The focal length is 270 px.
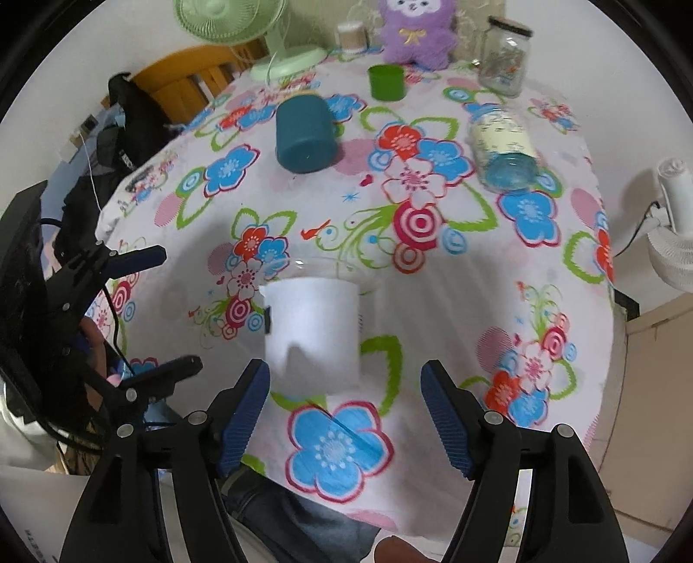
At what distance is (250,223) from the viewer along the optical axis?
26.2 centimetres

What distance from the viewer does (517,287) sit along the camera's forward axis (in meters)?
0.197

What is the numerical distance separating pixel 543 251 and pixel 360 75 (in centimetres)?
39.7

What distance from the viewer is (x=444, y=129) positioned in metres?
0.267

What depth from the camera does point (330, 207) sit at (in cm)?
25.0

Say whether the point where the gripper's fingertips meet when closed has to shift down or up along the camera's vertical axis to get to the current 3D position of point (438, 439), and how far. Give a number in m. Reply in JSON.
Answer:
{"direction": "down", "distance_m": 0.073}

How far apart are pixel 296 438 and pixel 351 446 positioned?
0.148 ft

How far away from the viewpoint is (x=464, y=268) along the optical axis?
0.210 meters

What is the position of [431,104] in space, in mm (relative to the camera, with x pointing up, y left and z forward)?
(268, -121, 288)

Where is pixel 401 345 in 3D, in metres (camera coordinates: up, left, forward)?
(-0.038, -0.043, 0.200)

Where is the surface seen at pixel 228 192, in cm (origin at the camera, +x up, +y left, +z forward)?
(12.5, 14.1, 28.5)

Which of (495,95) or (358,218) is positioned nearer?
(358,218)

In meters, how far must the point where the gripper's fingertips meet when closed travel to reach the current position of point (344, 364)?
0.025

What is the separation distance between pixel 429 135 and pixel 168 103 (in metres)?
0.979

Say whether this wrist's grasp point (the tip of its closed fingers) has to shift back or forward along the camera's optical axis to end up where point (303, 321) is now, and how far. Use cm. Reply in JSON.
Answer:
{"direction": "forward", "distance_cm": 2.1}

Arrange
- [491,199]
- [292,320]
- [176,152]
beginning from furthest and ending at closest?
[176,152] → [491,199] → [292,320]

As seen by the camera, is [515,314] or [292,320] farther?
[515,314]

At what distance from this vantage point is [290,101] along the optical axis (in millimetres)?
248

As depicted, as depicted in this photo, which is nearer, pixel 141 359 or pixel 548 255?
pixel 548 255

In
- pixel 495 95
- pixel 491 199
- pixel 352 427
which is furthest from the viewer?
pixel 495 95

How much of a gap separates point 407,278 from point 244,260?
0.156 metres

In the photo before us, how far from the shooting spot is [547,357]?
0.174 m

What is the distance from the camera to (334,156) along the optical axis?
0.255 m

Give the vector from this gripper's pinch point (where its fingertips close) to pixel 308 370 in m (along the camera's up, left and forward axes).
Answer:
(-0.006, 0.022, 0.017)

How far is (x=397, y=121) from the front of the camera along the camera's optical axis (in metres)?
0.279

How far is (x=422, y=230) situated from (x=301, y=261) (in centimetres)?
11.3

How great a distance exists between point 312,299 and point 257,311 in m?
0.098
